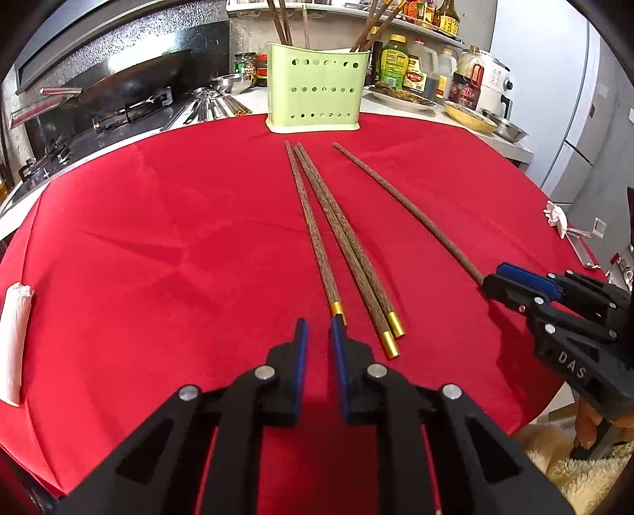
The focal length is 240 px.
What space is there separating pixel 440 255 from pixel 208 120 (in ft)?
1.434

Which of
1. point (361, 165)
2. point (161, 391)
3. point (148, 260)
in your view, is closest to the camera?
point (161, 391)

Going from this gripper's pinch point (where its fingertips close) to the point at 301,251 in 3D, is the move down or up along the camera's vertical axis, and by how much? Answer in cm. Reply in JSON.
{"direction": "up", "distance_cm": 4.6}

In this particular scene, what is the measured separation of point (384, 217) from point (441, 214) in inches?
2.58

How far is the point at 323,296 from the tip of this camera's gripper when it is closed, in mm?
26

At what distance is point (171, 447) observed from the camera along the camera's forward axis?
0.136 ft

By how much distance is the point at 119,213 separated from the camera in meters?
0.189

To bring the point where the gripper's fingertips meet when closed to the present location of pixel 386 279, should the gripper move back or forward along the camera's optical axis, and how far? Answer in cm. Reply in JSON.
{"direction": "forward", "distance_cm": 3.0}

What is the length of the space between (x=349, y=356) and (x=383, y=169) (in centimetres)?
23.2

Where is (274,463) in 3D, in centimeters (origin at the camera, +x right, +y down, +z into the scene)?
(-2.0, 9.4, 8.8)

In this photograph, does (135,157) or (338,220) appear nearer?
(338,220)

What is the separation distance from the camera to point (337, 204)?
202 millimetres

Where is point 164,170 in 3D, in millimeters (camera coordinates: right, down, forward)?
(-185, -117, 239)

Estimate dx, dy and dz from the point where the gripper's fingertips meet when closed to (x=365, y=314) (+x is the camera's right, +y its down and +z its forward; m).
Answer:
(0.030, -0.006, 0.013)

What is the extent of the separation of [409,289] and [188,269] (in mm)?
153

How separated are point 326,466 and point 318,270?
0.391ft

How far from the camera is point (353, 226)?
19.1 centimetres

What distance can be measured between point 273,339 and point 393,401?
0.269 ft

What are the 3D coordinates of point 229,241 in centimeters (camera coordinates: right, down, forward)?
(-6.4, -1.9, 17.2)

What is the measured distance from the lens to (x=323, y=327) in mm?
137

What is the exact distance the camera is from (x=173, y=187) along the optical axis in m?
0.216

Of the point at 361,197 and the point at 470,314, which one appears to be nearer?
the point at 470,314

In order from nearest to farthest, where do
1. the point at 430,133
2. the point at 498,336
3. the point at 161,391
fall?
the point at 161,391 → the point at 498,336 → the point at 430,133

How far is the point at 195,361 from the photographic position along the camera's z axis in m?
0.116

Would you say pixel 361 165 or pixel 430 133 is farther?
pixel 430 133

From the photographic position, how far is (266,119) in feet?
1.143

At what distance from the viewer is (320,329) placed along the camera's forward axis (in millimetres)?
136
